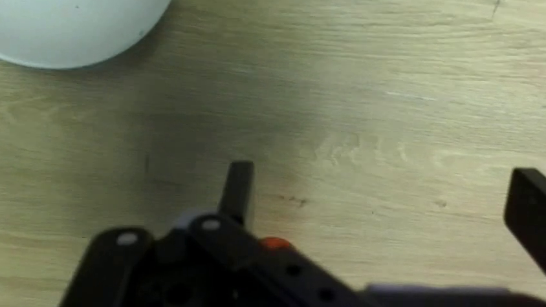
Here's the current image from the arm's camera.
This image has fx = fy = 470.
* **distance from camera to pixel (268, 136):** 14.6 in
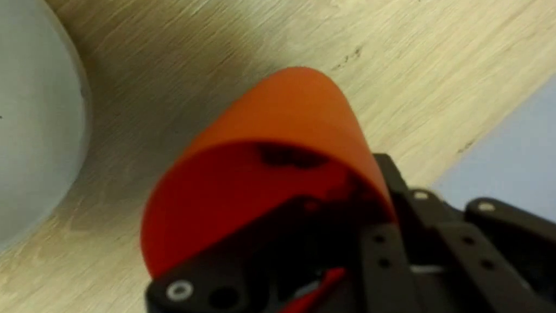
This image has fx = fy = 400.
* **distance from camera to pixel (197, 59):** 9.5 in
